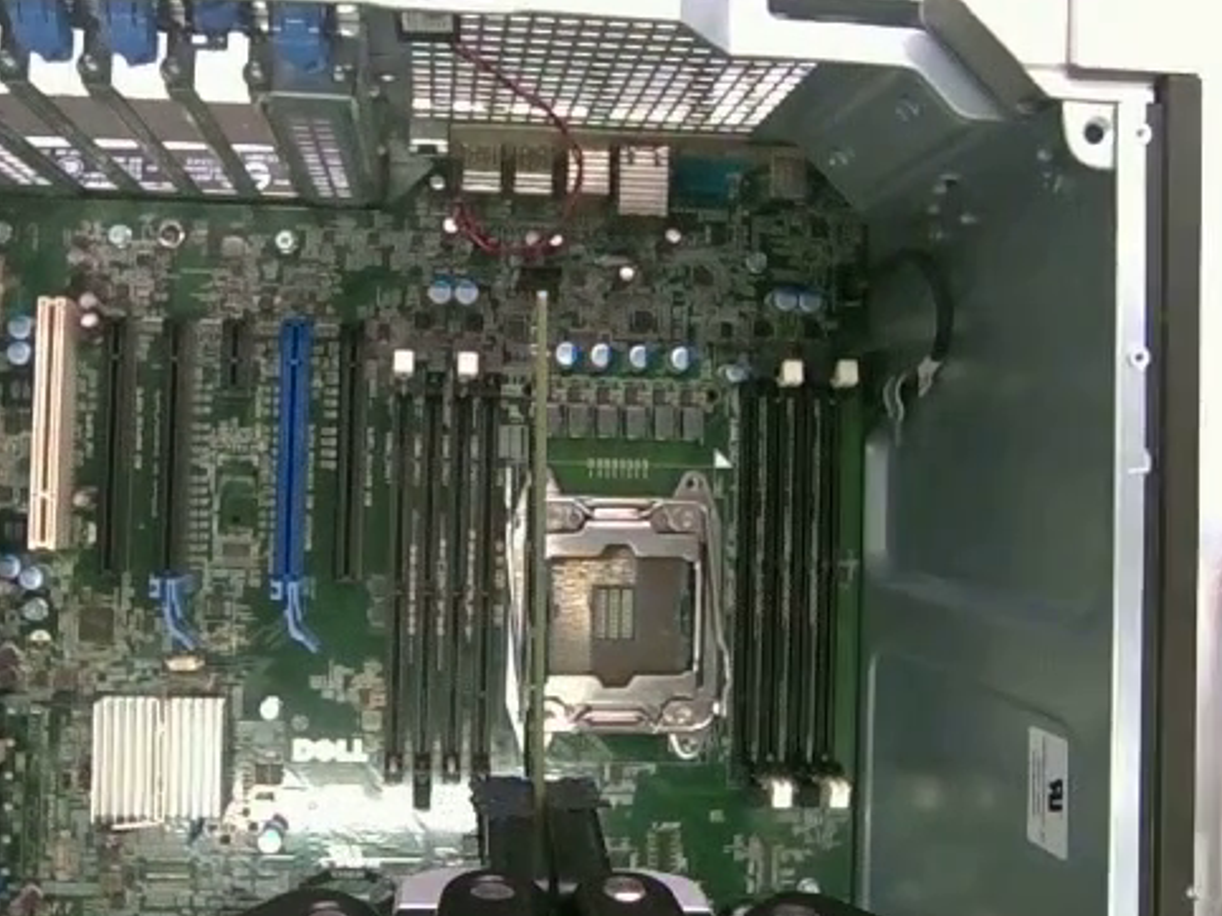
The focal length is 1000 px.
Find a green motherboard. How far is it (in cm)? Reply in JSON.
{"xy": [297, 403], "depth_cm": 34.4}
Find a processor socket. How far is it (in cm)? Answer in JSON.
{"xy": [633, 565], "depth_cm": 35.6}
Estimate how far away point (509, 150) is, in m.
0.342
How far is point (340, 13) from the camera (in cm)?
24.4
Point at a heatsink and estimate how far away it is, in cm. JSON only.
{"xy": [163, 762], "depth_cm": 34.0}
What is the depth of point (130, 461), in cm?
34.9
